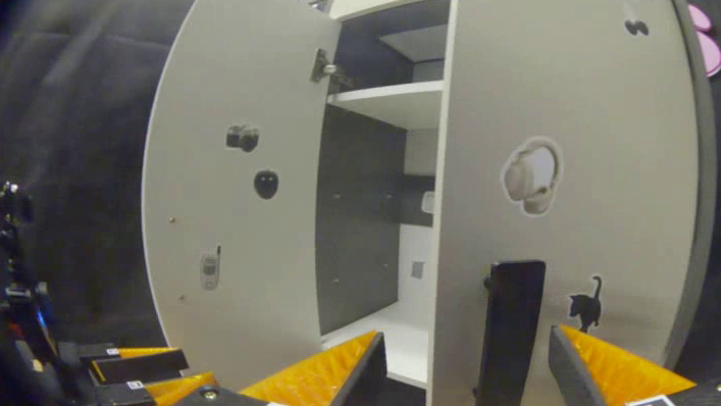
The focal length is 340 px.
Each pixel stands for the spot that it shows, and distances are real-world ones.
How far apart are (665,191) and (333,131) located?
0.456 meters

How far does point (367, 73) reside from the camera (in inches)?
21.12

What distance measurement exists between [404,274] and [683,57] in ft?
2.235

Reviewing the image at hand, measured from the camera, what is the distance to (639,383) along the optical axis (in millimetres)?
65

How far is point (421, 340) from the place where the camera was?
532 millimetres

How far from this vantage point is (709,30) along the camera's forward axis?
27.7 cm

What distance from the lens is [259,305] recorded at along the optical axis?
40.7 cm

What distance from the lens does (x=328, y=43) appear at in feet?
1.465

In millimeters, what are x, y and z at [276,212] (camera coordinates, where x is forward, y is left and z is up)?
(430, 113, -14)

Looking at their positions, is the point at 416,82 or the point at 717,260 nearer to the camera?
the point at 717,260

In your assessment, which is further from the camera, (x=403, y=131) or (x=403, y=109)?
(x=403, y=131)

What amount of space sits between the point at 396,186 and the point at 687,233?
549mm

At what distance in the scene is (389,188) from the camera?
660mm

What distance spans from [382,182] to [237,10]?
0.441 meters

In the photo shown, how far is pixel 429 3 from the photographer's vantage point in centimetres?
36.9

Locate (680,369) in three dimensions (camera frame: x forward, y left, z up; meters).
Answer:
(0.344, -0.614, -0.421)

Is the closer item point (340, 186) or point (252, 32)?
point (252, 32)

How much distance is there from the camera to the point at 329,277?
0.541 m

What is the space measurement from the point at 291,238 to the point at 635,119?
0.427 m

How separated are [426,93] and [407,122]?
22.7cm

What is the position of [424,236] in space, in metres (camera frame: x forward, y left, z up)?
(0.685, -0.136, -0.081)
